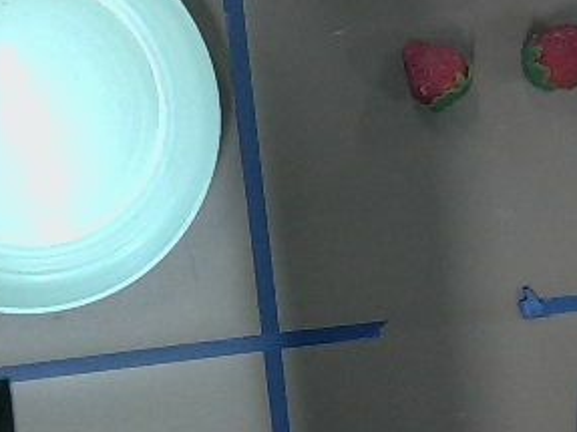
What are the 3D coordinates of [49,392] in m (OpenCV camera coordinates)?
(-0.132, 0.098, 0.517)

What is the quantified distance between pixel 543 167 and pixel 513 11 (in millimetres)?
84

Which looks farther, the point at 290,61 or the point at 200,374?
the point at 200,374

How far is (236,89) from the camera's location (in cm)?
47.3

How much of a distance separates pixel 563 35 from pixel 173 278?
9.12 inches

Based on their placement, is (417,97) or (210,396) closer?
(417,97)

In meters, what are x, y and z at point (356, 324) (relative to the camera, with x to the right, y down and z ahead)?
(0.037, 0.059, 0.520)

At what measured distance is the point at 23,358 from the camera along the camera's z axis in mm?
509

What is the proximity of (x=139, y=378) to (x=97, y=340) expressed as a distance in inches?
1.27

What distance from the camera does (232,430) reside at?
0.533 metres

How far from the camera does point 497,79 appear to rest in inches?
19.07

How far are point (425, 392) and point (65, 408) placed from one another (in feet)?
0.658

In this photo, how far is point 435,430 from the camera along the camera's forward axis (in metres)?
0.545

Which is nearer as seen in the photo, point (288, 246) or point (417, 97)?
point (417, 97)

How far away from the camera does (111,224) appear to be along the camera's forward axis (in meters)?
0.478

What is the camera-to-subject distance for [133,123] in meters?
0.464

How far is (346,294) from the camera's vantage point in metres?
0.514

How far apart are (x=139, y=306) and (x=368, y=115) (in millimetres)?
159

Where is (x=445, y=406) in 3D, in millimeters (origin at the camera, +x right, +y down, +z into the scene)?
(87, 107, 540)

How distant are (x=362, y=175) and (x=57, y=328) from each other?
0.183 m

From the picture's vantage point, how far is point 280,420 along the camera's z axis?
0.534m
